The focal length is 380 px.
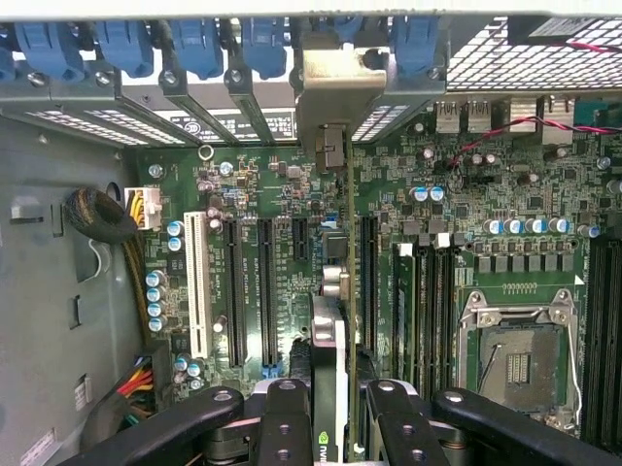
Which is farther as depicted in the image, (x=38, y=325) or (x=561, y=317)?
(x=561, y=317)

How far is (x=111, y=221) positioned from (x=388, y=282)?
0.511 ft

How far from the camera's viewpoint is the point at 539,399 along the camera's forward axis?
24.3 cm

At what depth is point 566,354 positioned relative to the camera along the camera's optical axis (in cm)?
24.1

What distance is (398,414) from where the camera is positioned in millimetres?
88

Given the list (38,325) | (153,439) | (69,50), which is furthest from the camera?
(38,325)

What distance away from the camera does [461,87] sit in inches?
7.32

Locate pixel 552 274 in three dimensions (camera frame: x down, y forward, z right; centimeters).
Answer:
(2.3, 23.7, 15.1)

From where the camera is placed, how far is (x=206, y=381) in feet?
0.782

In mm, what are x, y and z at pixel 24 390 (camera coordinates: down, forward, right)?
(58, 142, -107)

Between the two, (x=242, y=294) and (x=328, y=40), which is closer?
(x=328, y=40)

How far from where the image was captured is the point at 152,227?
0.227 meters

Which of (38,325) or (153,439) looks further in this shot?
(38,325)

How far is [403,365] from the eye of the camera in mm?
239

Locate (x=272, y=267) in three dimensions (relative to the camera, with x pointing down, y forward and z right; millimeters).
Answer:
(18, 231, -23)

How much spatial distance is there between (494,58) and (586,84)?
0.245 ft

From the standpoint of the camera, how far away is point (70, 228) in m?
0.172

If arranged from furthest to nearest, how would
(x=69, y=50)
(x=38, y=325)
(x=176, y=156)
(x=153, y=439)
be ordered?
(x=176, y=156) → (x=38, y=325) → (x=69, y=50) → (x=153, y=439)

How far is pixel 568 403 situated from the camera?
243 millimetres

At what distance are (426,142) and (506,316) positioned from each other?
0.392ft

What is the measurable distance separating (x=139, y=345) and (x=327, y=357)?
0.154m

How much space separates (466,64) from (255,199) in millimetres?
131

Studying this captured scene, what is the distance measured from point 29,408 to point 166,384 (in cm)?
8.6
